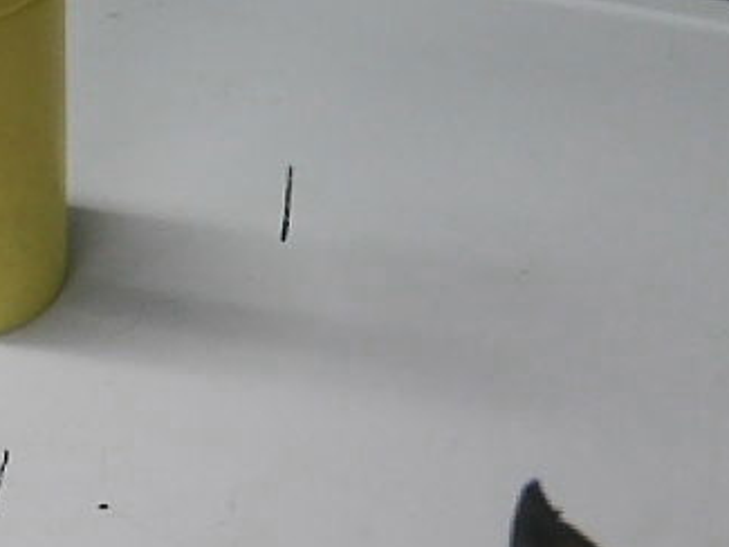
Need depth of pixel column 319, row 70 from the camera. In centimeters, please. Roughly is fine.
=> Depth: 48 cm.
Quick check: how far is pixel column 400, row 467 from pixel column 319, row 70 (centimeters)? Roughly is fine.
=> About 19 cm, straight-line.
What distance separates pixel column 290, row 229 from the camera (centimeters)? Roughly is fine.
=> Looks like 43 cm.
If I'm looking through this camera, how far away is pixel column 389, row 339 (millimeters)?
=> It's about 410 mm away.
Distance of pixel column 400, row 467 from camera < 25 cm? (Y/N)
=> N
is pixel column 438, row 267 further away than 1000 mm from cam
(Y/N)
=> N
